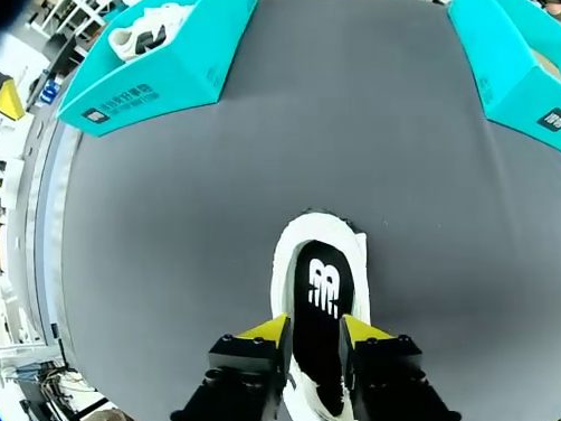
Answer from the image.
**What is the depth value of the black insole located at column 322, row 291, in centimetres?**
Depth: 20.8 cm.

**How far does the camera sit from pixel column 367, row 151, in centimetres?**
Somewhere near 26.2 cm.

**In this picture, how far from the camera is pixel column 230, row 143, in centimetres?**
I'd estimate 30.8 cm.

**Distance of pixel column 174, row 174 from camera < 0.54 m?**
yes

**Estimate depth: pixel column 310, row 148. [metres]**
I'd say 0.280 m.

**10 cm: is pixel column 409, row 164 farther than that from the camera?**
yes

